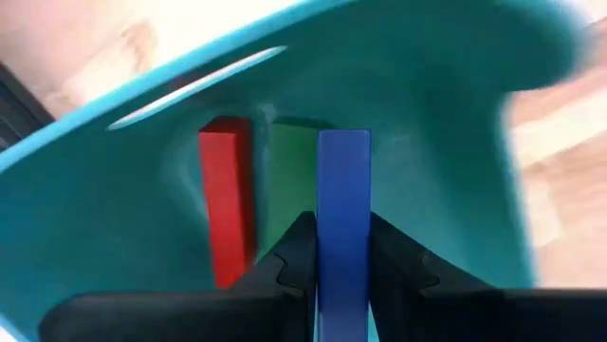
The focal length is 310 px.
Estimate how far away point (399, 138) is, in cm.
13.7
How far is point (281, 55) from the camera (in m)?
0.115
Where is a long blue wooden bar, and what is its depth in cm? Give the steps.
Position in the image: (342, 218)
Edges: (317, 235), (369, 235)
Span in the image = 369 - 317 = 52 px
True span ≈ 1.4 cm
Distance from the camera = focal length · true span / span in the image = 310 · 1.4 / 52 = 8.3 cm
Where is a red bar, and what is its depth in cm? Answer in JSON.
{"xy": [225, 199], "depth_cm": 12.9}
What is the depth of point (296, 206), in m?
0.140
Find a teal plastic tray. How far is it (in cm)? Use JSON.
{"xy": [455, 123], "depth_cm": 10.6}
